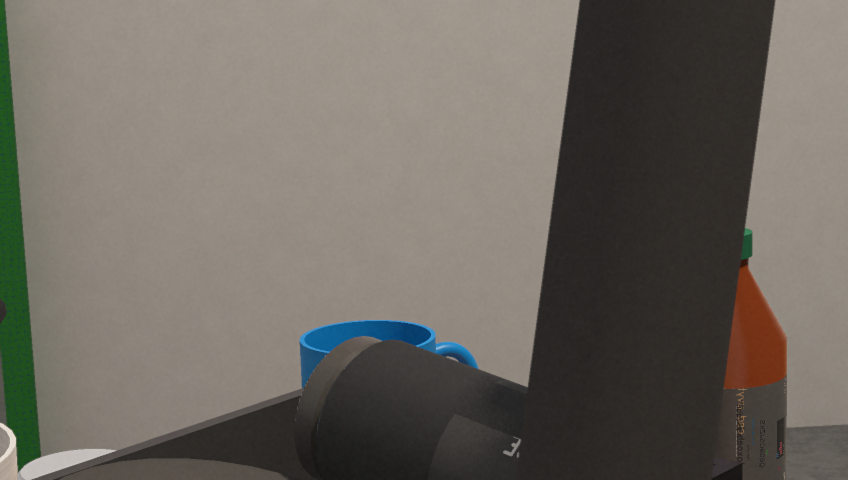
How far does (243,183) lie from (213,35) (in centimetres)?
33.4

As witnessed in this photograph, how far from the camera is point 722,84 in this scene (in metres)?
0.460

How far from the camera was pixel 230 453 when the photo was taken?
3.094ft

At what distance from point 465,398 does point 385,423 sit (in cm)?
4.0

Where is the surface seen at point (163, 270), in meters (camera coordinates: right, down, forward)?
(-0.583, 0.068, 4.049)

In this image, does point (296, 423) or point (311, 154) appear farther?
point (311, 154)

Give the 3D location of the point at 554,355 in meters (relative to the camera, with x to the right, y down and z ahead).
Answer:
(0.034, 0.030, 0.467)

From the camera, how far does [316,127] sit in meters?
4.010

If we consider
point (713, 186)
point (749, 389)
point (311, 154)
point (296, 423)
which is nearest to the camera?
point (713, 186)

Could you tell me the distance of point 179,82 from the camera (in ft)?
13.020

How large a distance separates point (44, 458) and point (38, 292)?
3.141 meters

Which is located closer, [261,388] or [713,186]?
[713,186]

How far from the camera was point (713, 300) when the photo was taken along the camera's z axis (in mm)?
464

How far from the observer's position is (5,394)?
3.968 meters

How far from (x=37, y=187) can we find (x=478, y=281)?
1.005 m

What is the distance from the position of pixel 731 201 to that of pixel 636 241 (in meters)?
0.028

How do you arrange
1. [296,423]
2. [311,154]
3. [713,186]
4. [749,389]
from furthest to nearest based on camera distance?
[311,154] → [749,389] → [296,423] → [713,186]

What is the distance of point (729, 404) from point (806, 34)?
319.5 cm

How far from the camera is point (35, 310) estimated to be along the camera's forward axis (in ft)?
13.277

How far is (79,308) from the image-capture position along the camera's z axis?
405.3 centimetres

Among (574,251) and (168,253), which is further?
(168,253)

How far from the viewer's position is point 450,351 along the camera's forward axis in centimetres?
120.9

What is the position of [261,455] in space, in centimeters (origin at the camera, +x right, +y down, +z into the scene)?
(-8.6, 11.4, 96.1)
